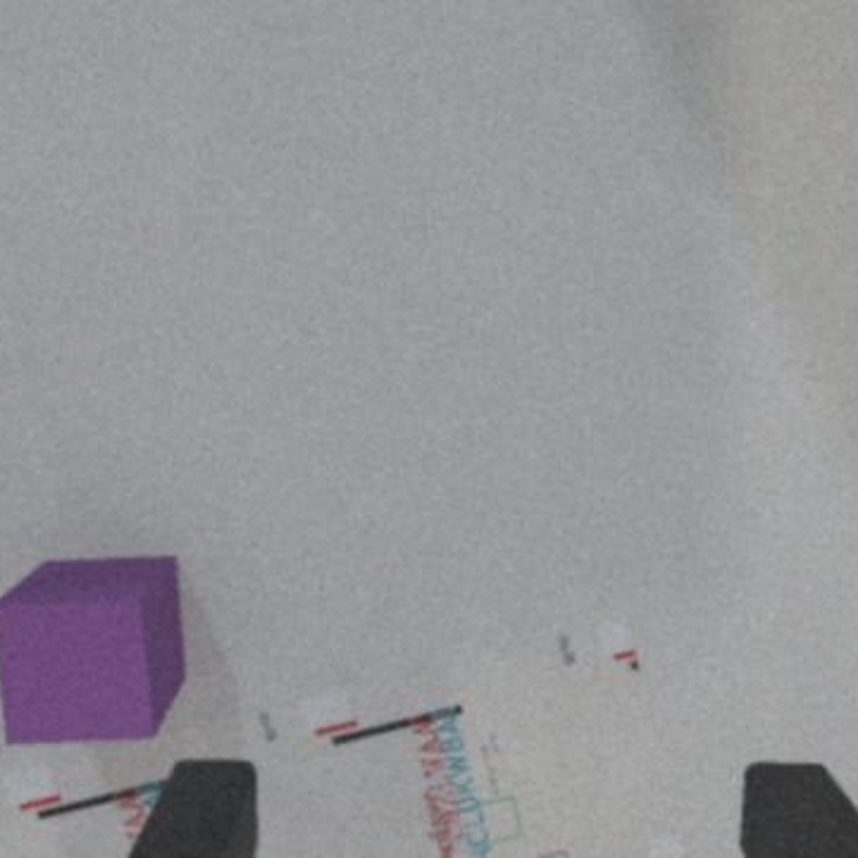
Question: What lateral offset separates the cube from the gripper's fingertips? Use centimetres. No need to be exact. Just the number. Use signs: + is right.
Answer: -8

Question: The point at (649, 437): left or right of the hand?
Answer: right

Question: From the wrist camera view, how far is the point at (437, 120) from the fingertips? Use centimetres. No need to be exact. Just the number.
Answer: 15

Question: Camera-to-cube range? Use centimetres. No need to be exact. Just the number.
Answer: 21

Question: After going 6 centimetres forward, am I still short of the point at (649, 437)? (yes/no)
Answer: Yes.

